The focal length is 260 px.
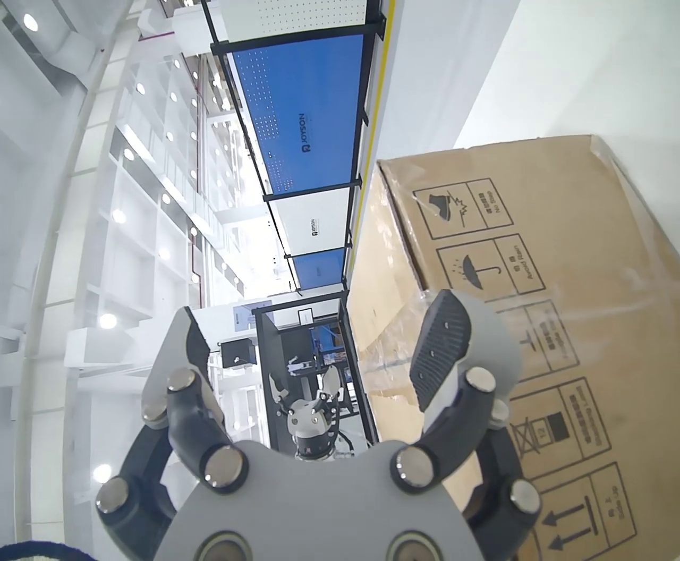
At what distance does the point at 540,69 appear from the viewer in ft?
0.62

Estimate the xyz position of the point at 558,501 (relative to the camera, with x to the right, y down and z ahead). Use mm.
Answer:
(89, 87, 94)

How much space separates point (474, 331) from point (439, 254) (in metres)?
0.06

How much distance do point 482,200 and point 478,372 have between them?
106mm

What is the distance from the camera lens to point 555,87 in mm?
183

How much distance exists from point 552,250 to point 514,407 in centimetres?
8.4

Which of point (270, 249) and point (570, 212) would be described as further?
point (270, 249)

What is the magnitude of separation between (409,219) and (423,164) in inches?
1.55

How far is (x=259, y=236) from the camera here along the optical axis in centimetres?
600.3

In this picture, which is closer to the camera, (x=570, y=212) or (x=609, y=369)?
(x=609, y=369)

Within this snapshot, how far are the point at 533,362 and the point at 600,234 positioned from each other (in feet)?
0.30

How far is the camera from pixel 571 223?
0.14m

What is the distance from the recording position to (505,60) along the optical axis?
0.22 metres

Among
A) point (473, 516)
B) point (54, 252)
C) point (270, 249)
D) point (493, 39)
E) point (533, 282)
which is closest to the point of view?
point (473, 516)

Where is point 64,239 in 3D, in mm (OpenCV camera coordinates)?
(-3008, -479, 2653)

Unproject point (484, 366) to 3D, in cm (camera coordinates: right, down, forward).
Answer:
(4.4, 2.5, 7.6)

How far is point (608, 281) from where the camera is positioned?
12.5 centimetres

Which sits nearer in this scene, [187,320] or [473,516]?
[473,516]

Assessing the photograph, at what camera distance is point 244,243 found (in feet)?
19.75

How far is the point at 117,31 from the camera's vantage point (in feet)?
12.00

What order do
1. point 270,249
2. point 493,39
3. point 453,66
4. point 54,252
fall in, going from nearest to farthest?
1. point 493,39
2. point 453,66
3. point 54,252
4. point 270,249

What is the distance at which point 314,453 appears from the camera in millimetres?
423

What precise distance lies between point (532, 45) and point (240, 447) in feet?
1.07
